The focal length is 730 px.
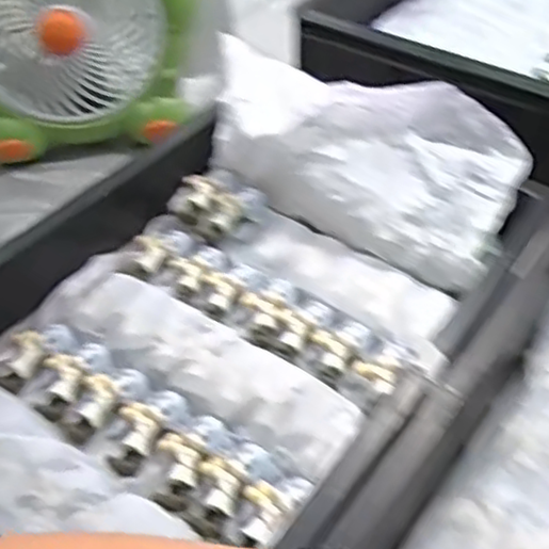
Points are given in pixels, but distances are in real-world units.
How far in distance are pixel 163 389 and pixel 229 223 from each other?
6.78 inches

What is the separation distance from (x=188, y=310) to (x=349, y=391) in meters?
0.139

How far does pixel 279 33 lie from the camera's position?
115.7cm

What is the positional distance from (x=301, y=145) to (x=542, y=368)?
25.3 centimetres

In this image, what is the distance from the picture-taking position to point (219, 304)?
0.599m

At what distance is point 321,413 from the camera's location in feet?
1.624

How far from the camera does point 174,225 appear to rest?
665 mm

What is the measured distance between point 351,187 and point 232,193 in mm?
122

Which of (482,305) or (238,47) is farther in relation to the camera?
(238,47)

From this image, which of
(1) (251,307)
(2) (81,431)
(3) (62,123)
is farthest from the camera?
(3) (62,123)

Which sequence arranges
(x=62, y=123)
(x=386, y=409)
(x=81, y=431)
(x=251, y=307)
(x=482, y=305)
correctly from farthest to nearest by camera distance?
(x=62, y=123) > (x=251, y=307) > (x=81, y=431) > (x=482, y=305) > (x=386, y=409)

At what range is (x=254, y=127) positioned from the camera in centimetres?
63.2

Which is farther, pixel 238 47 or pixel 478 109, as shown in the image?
pixel 238 47

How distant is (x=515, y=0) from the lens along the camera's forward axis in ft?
2.830

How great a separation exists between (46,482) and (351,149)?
1.106 feet

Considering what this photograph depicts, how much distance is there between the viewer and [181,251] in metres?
0.642

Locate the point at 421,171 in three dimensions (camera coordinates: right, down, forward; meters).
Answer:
(0.119, -0.084, 0.591)

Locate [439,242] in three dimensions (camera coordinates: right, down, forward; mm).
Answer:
(129, -25, 569)

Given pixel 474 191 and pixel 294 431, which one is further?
pixel 474 191

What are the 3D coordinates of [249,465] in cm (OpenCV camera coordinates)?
(-1.6, 12.2, 47.3)

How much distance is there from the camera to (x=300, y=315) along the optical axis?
57.6 centimetres

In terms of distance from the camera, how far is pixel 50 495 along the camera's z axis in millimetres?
471

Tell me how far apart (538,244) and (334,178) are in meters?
0.167
